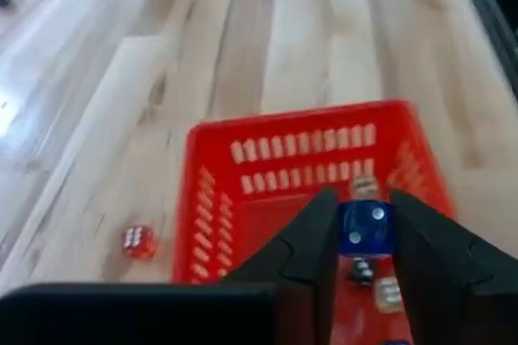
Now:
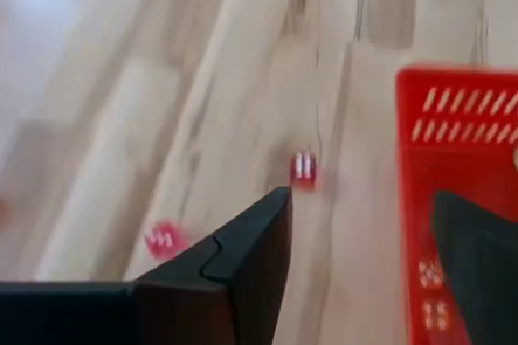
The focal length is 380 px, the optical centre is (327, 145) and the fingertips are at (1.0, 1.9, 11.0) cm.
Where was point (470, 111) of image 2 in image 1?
[283, 156]
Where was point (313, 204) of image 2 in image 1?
[153, 271]
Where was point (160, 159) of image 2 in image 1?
[0, 261]
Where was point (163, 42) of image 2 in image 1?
[24, 153]
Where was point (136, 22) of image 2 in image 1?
[1, 141]
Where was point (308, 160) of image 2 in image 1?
[138, 234]
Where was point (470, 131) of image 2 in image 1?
[299, 175]
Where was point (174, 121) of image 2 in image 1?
[23, 221]
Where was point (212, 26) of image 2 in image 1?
[73, 130]
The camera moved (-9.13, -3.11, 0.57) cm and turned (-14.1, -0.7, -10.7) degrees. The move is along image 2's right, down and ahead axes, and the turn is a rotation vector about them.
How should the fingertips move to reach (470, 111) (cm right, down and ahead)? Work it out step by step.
Same point in image 1: (283, 156)
Lens distortion: small
With the camera's turn undone = (283, 156) rotated by (14.1, 0.7, 10.7) degrees = (294, 53)
Parallax in x = 294 - 470 = -176 px
Pixels from centre = 294 - 327 = -33 px
Depth = (focal length × move right - pixels from centre × move ahead) / parallax = (380 × (-9.13) - (-33) × 0.57) / (-176) = (-3469.4 - (-18.81)) / (-176) = -3450.59 / (-176) = 19.6 cm
Right of the camera = (x - centre x) × depth / focal length = (470 - 327) × 19.6 / 380 = 7.4 cm
Down from the camera = (y - centre y) × depth / focal length = (111 - 145) × 19.6 / 380 = -1.8 cm
Offset = (right, down, depth) - fingertips = (7.4, -1.8, 19.6) - (1.0, 1.9, 11.0) = (6.4, -3.7, 8.6) cm
Would the fingertips close on that exact spot? no
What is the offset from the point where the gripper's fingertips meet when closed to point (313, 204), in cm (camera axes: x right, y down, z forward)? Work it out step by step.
Same point in image 1: (153, 271)
Lens distortion: small
With the camera's turn undone = (153, 271) rotated by (14.1, 0.7, 10.7) degrees = (154, 141)
Parallax in x = 154 - 313 = -159 px
Pixels from centre = 154 - 327 = -173 px
Depth = (focal length × move right - pixels from centre × move ahead) / parallax = (380 × (-9.13) - (-173) × 0.57) / (-159) = (-3469.4 - (-98.61)) / (-159) = -3370.79 / (-159) = 21.2 cm
Right of the camera = (x - centre x) × depth / focal length = (313 - 327) × 21.2 / 380 = -0.8 cm
Down from the camera = (y - centre y) × depth / focal length = (204 - 145) × 21.2 / 380 = 3.3 cm
Offset = (right, down, depth) - fingertips = (-0.8, 3.3, 21.2) - (1.0, 1.9, 11.0) = (-1.8, 1.4, 10.2) cm
Would the fingertips close on that exact spot? no
